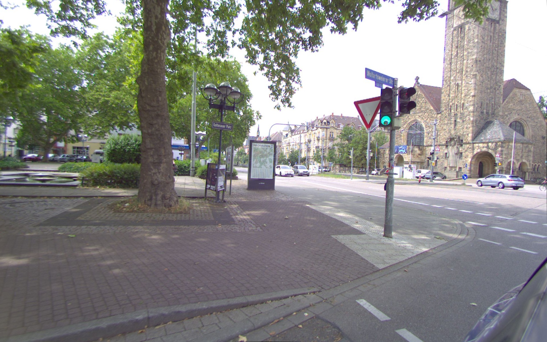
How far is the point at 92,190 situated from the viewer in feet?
33.5

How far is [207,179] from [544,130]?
248 ft

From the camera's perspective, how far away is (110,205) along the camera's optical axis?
7619 millimetres

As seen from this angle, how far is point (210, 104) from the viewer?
9582mm

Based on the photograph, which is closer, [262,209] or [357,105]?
[357,105]

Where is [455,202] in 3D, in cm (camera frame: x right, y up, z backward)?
(850, -155, -1298)

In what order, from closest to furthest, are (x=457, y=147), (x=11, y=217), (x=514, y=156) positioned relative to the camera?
1. (x=11, y=217)
2. (x=514, y=156)
3. (x=457, y=147)

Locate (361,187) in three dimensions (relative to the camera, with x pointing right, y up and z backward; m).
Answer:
(6.65, -1.41, -20.43)

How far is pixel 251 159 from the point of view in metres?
14.1

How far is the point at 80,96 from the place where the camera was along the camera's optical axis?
152 feet

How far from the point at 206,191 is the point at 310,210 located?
4.88 metres

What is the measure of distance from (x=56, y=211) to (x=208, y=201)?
4041 millimetres

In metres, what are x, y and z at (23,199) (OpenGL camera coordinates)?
(-7.17, -0.89, -8.22)

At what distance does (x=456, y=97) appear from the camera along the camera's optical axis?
54.4 metres

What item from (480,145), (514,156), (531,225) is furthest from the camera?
(480,145)

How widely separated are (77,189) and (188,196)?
155 inches

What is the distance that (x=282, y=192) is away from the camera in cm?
1302

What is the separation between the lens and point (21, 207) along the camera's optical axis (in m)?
7.11

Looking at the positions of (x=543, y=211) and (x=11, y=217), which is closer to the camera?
(x=11, y=217)

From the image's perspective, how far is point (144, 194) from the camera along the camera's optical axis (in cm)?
772

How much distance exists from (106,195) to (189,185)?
4607 millimetres

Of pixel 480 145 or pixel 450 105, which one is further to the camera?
pixel 450 105

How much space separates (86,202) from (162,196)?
236 cm
